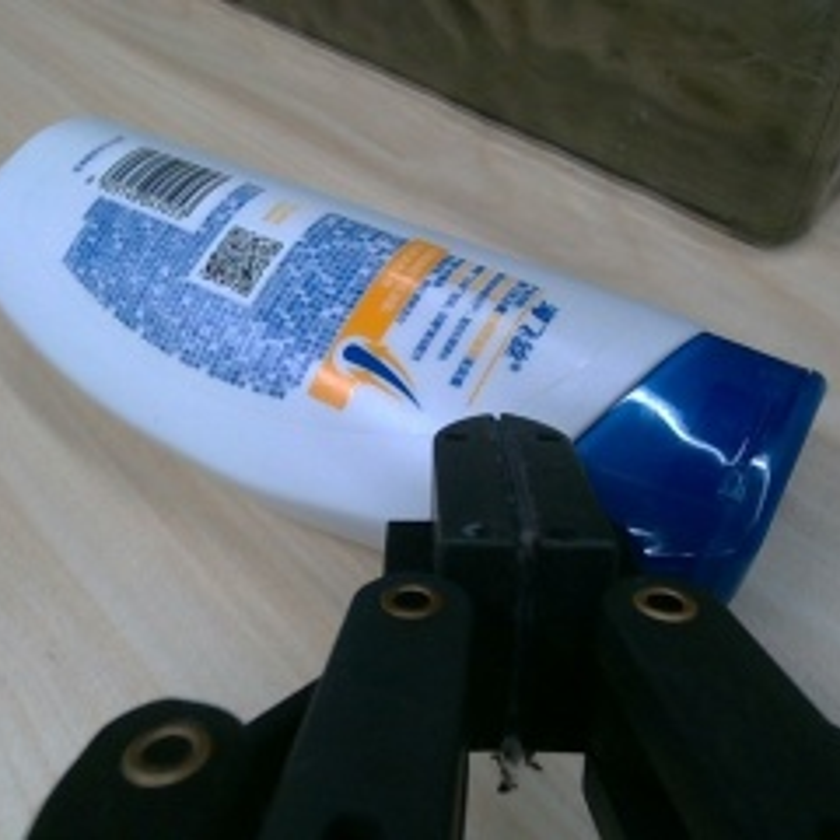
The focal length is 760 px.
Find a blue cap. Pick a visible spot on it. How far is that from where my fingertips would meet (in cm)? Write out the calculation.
Where the fingertips would meet: pixel (479, 464), depth ≈ 11.2 cm
Blue cap: pixel (701, 453), depth ≈ 9.1 cm
Ahead = object depth − fingertip depth = 9.1 − 11.2 = -2.1 cm
Right of the fingertips ≈ 2.5 cm
Down from the fingertips ≈ -0.3 cm
Distance = √(ahead² + right² + down²) = √((-2.1)² + 2.5² + (-0.3)²) = 3.3 cm
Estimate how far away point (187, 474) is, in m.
0.157
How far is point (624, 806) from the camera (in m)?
0.065
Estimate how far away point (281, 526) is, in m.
0.148
